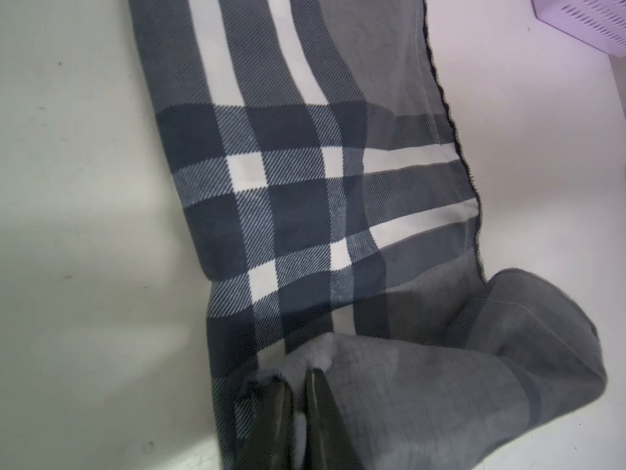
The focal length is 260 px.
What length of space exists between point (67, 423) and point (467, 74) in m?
0.34

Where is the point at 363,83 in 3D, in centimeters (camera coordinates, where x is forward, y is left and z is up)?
(15.3, -2.9, 8.2)

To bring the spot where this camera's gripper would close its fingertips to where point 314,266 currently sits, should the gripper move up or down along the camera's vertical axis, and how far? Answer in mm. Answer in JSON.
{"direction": "up", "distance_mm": 35}

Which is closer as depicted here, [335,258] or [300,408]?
[300,408]

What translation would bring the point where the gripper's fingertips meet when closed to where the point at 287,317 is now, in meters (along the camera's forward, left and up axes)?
(0.028, 0.008, 0.013)

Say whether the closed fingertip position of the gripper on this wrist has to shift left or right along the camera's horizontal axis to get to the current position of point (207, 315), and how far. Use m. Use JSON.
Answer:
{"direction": "left", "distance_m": 0.041}

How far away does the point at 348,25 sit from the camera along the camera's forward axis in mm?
158

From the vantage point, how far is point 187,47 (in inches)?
4.27

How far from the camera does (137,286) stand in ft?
0.33

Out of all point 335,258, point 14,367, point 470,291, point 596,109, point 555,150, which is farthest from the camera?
point 596,109

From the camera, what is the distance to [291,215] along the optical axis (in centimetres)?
11.7

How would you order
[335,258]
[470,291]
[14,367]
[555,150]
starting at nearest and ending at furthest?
[14,367], [335,258], [470,291], [555,150]

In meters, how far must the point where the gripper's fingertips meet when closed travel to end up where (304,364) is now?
0.006

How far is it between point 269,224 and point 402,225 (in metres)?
0.09

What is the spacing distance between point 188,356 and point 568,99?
1.641ft

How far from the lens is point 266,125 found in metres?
0.11

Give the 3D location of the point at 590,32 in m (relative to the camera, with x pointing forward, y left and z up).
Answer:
(0.384, -0.390, 0.267)

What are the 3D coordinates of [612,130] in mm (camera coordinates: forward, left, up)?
(417, -454, 149)

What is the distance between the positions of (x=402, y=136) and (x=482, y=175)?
0.10 meters

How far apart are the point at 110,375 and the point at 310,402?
7.7 centimetres

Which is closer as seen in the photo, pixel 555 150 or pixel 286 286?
pixel 286 286

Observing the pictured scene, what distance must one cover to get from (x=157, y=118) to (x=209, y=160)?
29 millimetres

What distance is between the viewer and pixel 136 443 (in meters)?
0.10

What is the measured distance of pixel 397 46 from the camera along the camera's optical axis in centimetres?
17.8

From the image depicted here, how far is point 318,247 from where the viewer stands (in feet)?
0.42

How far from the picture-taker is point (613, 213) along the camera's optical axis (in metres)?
0.37

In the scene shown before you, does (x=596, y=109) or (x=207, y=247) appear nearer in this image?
(x=207, y=247)
